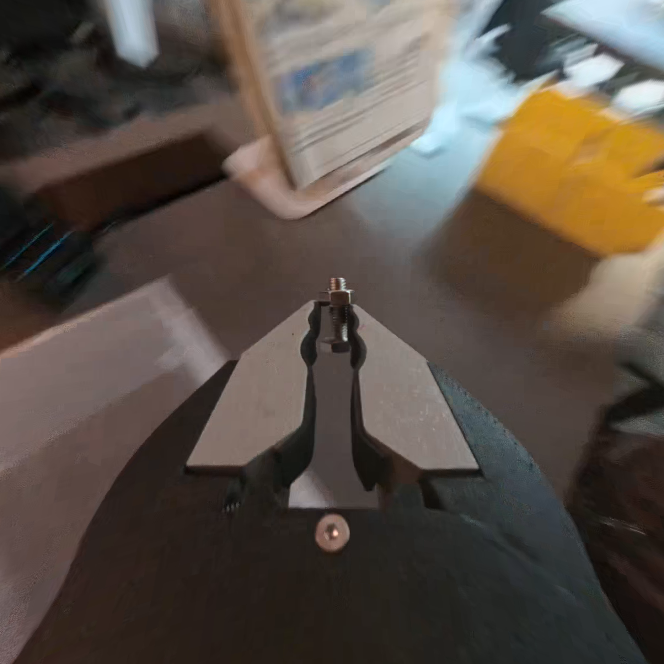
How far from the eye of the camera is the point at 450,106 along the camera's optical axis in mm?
628

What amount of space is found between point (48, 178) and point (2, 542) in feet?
1.360

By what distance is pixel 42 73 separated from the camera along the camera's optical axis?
4.773 feet

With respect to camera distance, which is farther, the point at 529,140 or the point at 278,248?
the point at 529,140

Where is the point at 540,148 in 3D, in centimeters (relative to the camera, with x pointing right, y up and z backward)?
(30.2, 26.5, -41.4)

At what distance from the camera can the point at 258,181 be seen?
0.431 m

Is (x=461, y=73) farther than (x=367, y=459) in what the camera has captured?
Yes

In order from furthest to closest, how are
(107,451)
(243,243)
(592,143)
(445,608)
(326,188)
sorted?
(592,143), (243,243), (326,188), (107,451), (445,608)

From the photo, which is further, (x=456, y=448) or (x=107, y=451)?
(x=107, y=451)

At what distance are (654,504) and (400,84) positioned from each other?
0.576 metres

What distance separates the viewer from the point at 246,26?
224 millimetres

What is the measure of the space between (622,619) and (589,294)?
0.392m

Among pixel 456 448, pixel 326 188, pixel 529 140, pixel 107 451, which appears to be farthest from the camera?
pixel 529 140

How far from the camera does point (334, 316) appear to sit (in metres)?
0.141

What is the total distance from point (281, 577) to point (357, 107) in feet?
1.324

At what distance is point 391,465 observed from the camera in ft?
0.218

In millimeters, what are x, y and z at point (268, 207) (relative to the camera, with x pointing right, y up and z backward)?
(-91, 180, -415)

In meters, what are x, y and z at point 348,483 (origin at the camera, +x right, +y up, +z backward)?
(0.015, -0.143, -0.267)

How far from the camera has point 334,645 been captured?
0.038 metres

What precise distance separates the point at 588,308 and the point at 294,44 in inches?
19.29

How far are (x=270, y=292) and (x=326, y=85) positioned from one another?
21.9 centimetres

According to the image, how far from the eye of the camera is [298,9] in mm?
246

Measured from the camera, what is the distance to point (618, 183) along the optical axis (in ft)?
1.283
